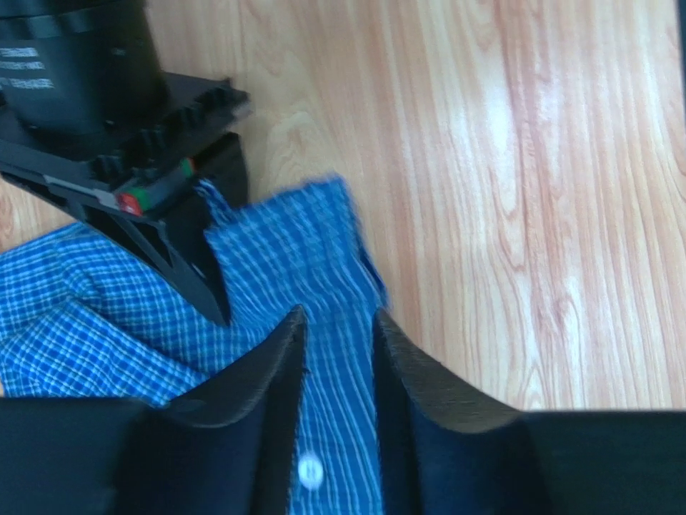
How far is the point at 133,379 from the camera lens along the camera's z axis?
26.2 cm

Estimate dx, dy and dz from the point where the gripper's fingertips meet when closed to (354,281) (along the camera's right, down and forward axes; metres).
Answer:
(0.007, -0.009, 0.070)

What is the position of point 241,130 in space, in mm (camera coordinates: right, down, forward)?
(-52, -65, 237)

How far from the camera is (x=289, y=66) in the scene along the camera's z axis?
0.227 metres

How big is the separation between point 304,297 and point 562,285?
0.120 meters

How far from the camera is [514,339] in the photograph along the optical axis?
0.723 ft

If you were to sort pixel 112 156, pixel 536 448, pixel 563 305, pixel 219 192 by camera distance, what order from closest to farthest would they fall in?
pixel 536 448 < pixel 112 156 < pixel 219 192 < pixel 563 305

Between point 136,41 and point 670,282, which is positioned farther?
point 670,282

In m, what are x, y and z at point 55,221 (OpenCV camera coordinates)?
(-0.167, -0.021, 0.267)

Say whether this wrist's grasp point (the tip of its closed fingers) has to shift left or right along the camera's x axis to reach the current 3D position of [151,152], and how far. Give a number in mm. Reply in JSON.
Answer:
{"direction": "left", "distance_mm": 68}

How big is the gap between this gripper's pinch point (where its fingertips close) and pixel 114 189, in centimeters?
8.7

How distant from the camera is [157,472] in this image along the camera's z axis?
3.7 cm

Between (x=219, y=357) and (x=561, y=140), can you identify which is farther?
(x=219, y=357)

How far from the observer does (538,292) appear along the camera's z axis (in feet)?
0.708

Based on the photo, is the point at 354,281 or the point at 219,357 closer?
the point at 354,281

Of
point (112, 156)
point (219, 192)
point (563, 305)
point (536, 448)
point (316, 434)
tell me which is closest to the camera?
point (536, 448)

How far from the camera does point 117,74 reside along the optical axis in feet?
0.518

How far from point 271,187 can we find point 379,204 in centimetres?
5.6

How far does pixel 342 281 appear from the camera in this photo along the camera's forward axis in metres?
0.219

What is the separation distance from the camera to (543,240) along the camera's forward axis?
0.213 metres

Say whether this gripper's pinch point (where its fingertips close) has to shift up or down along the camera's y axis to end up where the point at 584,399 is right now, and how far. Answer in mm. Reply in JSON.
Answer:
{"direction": "down", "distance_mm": 47}

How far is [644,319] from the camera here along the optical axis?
207mm

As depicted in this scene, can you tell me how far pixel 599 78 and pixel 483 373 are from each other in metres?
0.142

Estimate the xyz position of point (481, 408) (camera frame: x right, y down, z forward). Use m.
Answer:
(0.021, 0.023, 0.072)

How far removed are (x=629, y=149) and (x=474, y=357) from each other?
116 millimetres

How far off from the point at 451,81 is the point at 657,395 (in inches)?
6.76

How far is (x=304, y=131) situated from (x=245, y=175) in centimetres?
4.2
